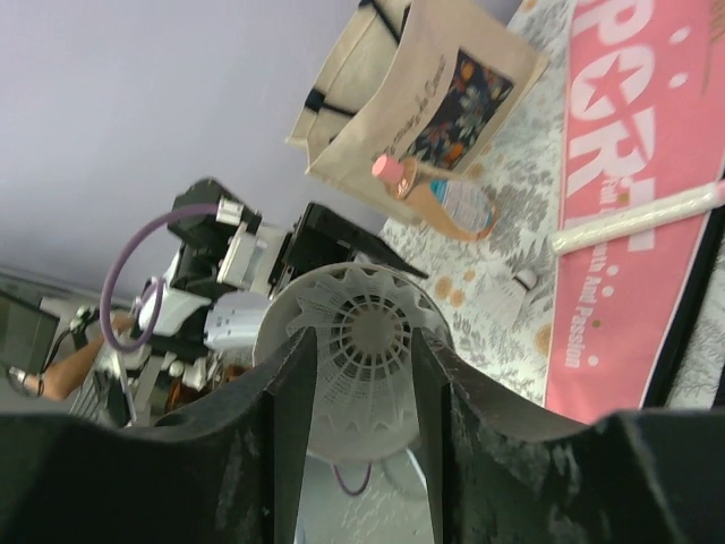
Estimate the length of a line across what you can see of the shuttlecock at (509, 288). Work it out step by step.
Real size ≈ 8.0 cm
Edge pixels: (492, 320), (520, 270)
Size in the image = sqrt((520 - 492)^2 + (320 - 270)^2) = 57 px
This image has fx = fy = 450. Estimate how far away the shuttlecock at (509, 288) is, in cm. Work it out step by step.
Depth = focal length * real size / size in the image = 450 * 8.0 / 57 = 63.2 cm
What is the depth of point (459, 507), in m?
0.071
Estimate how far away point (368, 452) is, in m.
0.146
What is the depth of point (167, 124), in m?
0.736
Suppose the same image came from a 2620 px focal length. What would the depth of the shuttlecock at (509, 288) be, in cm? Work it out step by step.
Depth = focal length * real size / size in the image = 2620 * 8.0 / 57 = 367.7 cm
